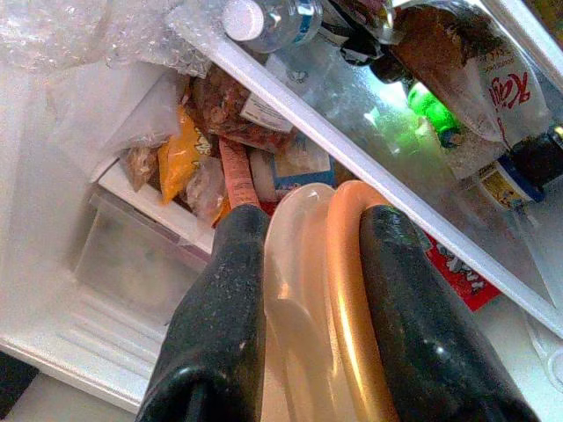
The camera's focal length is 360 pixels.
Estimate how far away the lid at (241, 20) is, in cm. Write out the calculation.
Real size ≈ 3.2 cm
Edge pixels: (222, 20), (263, 20)
Size in the image = 263 - 222 = 41 px
Distance = focal length × real size / size in the image = 360 × 3.2 / 41 = 28.1 cm
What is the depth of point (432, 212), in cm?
35.5
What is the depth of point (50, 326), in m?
0.521
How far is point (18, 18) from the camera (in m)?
0.163
